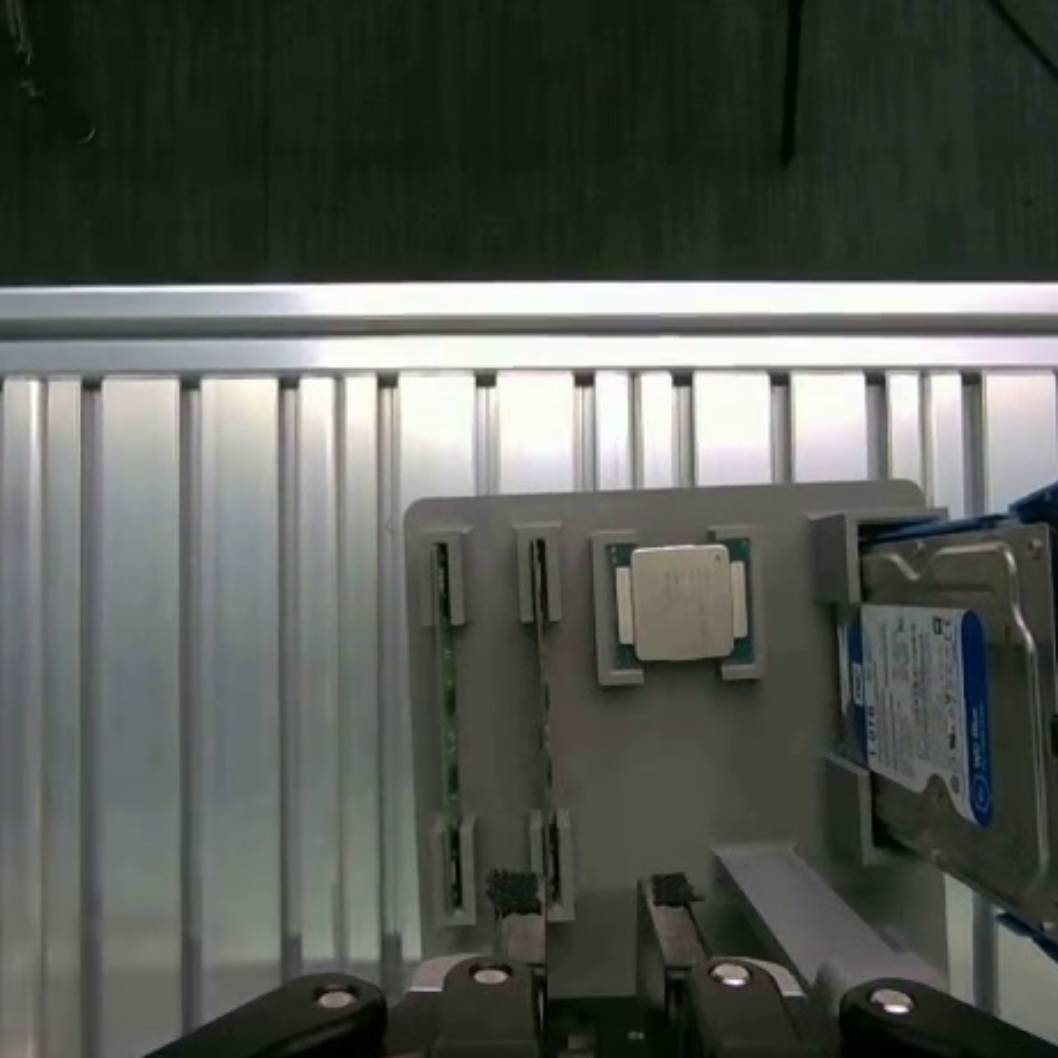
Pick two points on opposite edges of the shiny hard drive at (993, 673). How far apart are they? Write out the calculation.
True span ≈ 10.1 cm
Edges: (986, 526), (1006, 910)
Apparent span = √((1006 − 986)² + (910 − 526)²) = 385 px
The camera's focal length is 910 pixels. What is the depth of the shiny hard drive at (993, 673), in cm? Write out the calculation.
Depth = focal length × true span / apparent span = 910 × 10.1 / 385 = 23.9 cm
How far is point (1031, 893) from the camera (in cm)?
22.3
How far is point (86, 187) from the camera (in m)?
1.191
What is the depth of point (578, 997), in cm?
34.9
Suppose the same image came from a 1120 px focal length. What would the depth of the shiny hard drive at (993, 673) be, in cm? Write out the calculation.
Depth = focal length × true span / apparent span = 1120 × 10.1 / 385 = 29.4 cm
